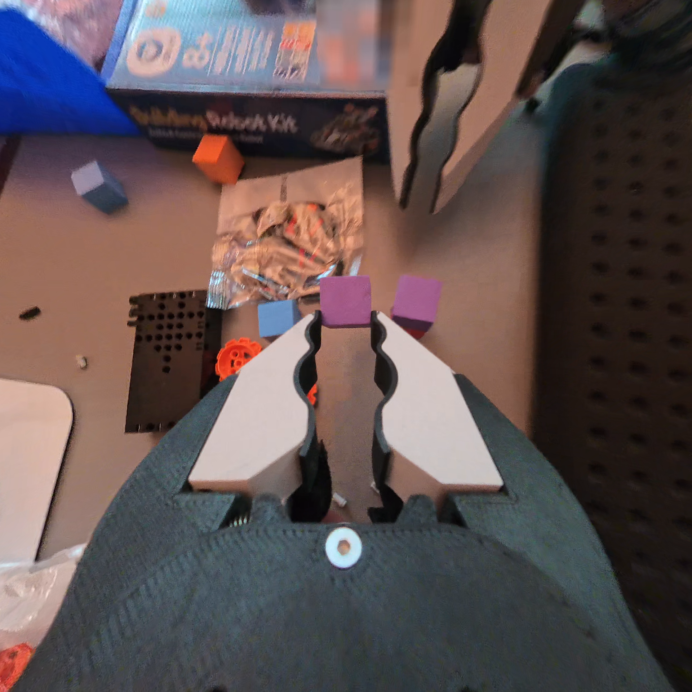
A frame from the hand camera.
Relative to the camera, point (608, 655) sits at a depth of 40 mm.
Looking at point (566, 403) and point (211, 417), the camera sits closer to point (211, 417).
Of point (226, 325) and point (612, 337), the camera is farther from point (226, 325).
